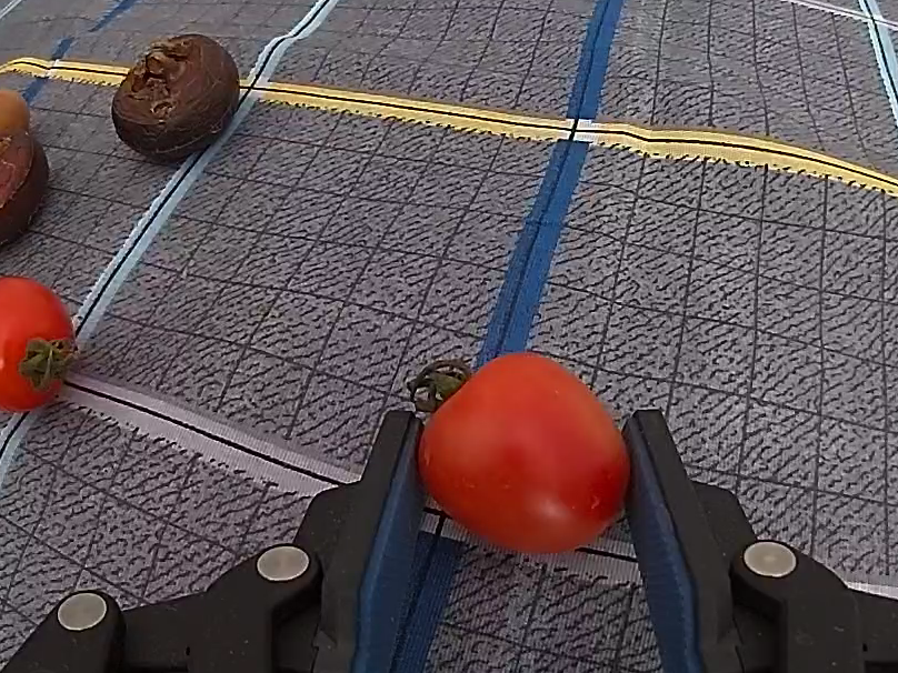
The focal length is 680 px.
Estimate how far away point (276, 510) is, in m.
0.119
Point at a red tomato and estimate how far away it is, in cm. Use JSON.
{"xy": [526, 459], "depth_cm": 10.0}
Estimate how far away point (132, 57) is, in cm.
22.3
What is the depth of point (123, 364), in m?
0.140
